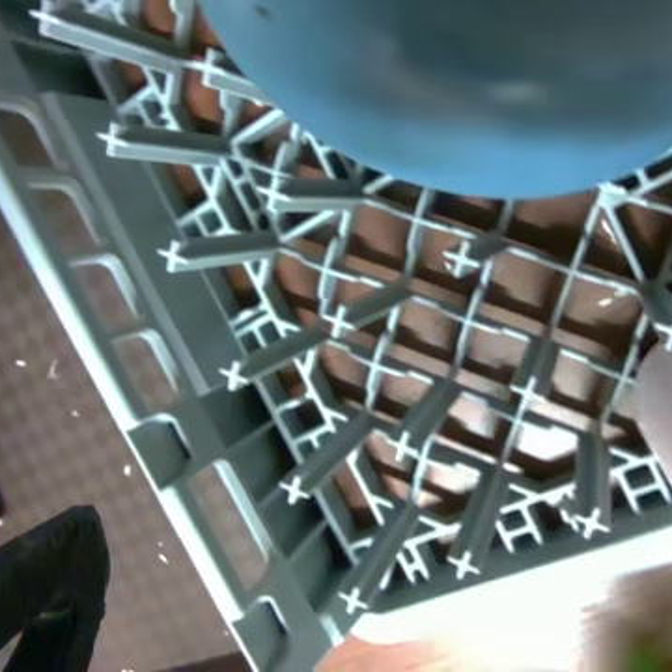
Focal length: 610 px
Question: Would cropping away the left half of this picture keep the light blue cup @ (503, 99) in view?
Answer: yes

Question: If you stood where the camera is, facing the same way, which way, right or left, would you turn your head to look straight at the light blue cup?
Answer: right

